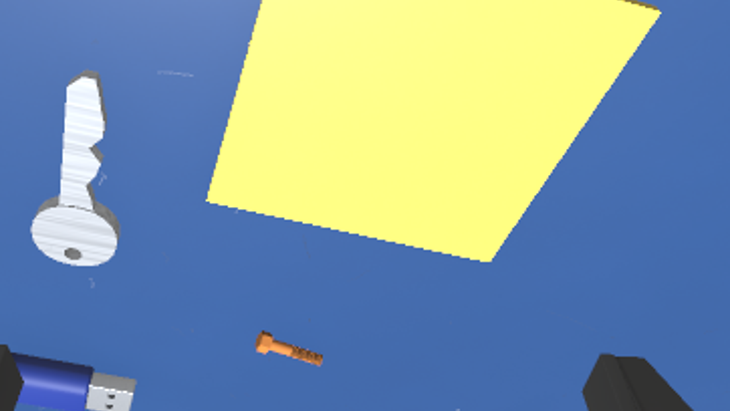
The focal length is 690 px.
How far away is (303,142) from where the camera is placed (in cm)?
13.5

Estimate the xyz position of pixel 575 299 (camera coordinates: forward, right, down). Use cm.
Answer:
(17.7, 5.1, 2.2)

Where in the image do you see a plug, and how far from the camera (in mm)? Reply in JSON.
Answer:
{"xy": [71, 385], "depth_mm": 180}

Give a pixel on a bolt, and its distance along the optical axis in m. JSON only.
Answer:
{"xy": [285, 349], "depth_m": 0.180}

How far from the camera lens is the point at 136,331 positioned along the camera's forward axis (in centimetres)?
17.8

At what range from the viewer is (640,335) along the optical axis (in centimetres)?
18.9

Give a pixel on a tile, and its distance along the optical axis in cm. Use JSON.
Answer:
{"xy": [412, 85], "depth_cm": 12.8}

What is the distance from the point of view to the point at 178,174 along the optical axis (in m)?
0.142

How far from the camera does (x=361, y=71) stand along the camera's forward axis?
0.125 m

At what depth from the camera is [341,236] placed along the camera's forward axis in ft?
0.517

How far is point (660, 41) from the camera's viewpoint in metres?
0.128

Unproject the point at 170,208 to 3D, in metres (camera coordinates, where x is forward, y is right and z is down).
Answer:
(0.149, -0.043, 0.001)

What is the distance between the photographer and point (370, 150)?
138 millimetres

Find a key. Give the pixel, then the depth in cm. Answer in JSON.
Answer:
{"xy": [77, 208], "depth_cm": 14.2}
